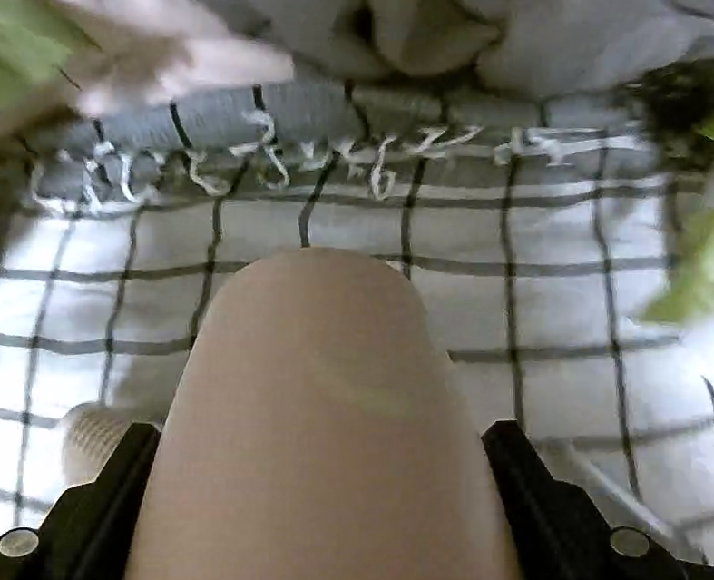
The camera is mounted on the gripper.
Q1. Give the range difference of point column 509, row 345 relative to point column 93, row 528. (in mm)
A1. 218

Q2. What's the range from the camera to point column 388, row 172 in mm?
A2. 341

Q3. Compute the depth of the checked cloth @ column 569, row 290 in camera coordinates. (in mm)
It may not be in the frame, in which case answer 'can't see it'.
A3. 306

